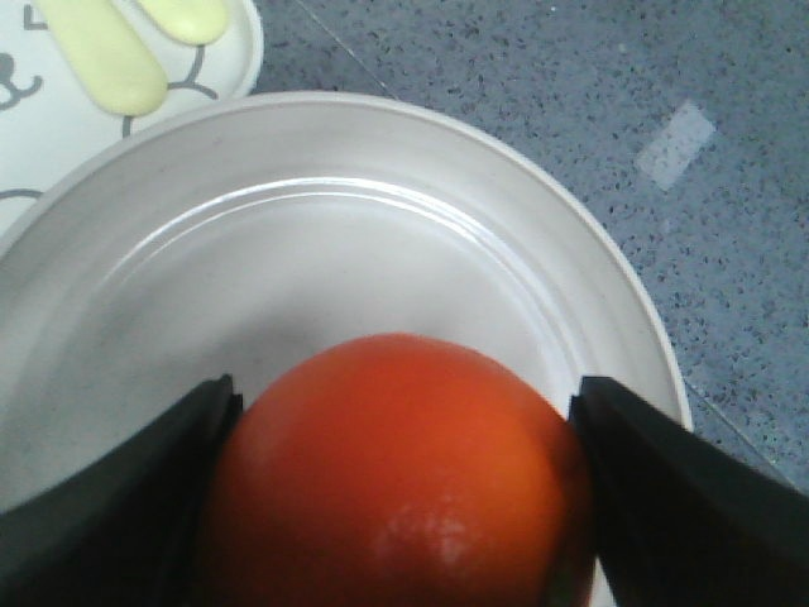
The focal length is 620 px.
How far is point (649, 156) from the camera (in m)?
0.235
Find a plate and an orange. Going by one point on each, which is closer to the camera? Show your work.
Plate: at (262, 230), depth: about 18.3 cm
Orange: at (400, 473), depth: about 8.6 cm
Comparison: 8.6 < 18.3
Closer to the camera: orange
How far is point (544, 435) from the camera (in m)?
0.100
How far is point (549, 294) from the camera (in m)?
0.197
